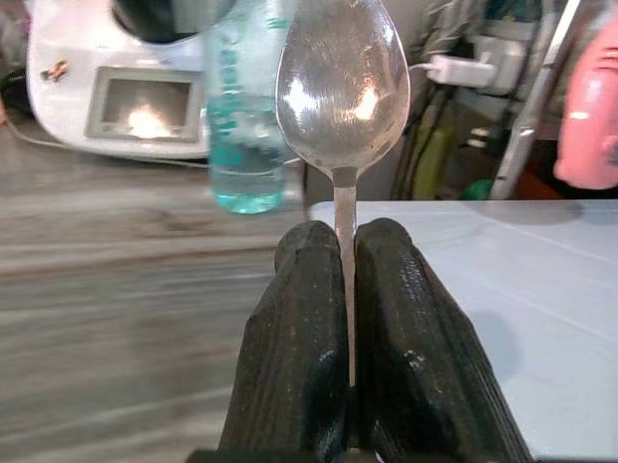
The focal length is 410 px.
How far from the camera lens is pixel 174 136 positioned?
0.421m

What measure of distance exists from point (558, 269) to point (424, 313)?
30.4 cm

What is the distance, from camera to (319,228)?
0.099 metres

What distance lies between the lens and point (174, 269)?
28.2 cm

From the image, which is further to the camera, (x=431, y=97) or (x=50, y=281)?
(x=431, y=97)

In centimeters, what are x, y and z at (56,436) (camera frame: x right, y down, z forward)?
(-10.7, 8.7, 17.3)

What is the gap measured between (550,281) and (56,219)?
0.391 meters

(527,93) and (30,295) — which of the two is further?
(527,93)

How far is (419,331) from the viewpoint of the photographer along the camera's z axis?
0.061 m

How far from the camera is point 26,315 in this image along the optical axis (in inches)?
9.25

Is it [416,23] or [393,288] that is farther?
[416,23]

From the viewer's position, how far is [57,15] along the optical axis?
0.452m

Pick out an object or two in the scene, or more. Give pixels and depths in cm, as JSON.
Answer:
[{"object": "spoon", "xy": [342, 81], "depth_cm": 11.7}]

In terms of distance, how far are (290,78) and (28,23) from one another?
0.642 m

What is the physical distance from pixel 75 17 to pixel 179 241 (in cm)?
32.9

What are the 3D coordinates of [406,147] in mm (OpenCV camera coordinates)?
(160, -138, 665)

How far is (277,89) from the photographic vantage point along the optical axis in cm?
12.3

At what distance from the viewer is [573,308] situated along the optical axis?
27.0cm
